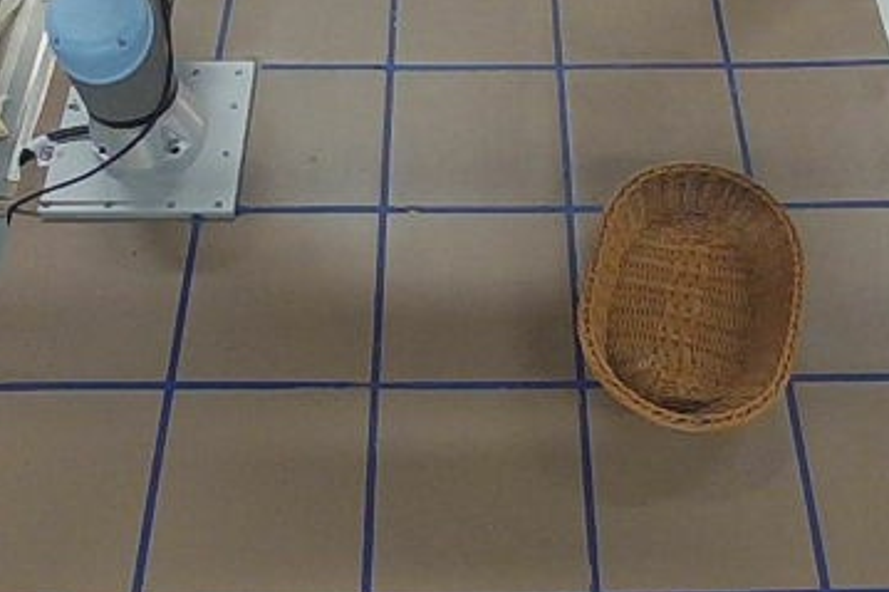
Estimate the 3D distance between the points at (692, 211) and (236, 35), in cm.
69.8
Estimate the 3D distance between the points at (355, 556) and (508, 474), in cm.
18.6
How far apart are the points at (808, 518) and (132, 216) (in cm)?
88.8
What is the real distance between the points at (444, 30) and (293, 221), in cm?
37.6
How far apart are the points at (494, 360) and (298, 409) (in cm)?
23.4
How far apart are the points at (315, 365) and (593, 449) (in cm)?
33.7
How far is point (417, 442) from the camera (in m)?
1.031
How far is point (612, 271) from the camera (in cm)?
110.3
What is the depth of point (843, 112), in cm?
125.9
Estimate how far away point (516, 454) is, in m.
1.027
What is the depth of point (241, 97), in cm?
125.9
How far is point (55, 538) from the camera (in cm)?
97.9
